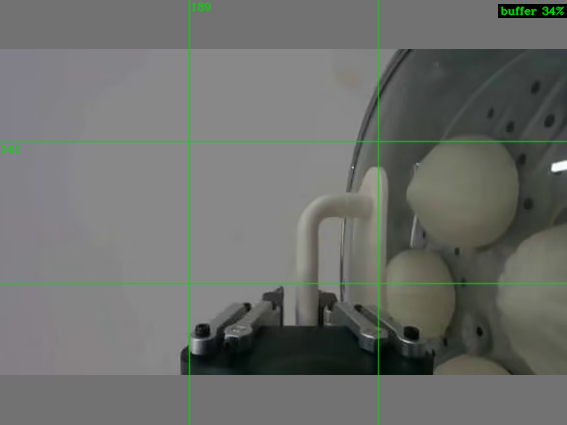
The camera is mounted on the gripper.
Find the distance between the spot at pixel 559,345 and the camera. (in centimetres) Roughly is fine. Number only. 13
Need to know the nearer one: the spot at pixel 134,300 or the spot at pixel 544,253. spot at pixel 544,253
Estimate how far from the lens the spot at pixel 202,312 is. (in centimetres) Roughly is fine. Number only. 50
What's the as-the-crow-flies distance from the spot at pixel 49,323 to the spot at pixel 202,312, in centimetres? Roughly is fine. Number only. 23
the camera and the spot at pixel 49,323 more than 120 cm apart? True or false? False.
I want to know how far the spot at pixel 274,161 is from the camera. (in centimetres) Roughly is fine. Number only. 54
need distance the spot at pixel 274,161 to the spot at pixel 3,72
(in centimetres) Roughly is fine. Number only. 46
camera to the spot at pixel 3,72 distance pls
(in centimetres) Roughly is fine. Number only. 52
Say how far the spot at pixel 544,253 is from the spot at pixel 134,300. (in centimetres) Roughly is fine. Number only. 52
